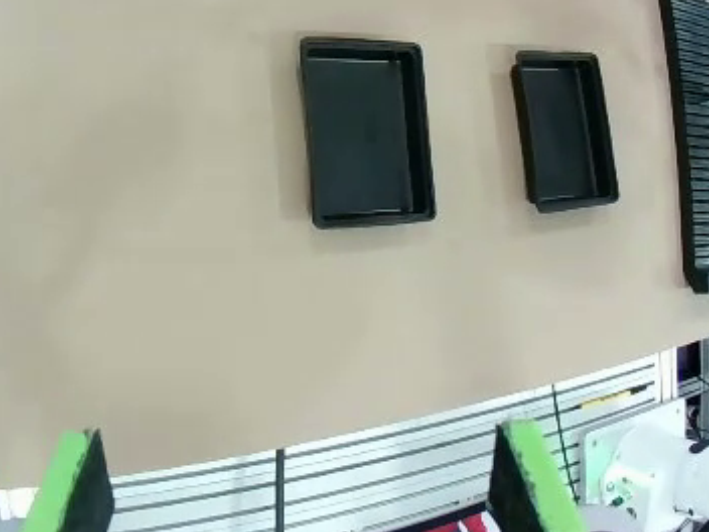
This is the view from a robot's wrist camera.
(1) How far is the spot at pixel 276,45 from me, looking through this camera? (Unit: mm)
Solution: roughly 700 mm
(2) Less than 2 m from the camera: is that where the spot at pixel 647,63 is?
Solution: yes
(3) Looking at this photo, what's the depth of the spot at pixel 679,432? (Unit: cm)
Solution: roughly 115.9 cm
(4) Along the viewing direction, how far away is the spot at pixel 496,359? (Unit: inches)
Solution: roughly 32.4 in
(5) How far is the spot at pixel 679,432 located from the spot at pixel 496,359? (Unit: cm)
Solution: roughly 55.5 cm
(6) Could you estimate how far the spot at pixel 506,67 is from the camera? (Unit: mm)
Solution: roughly 833 mm
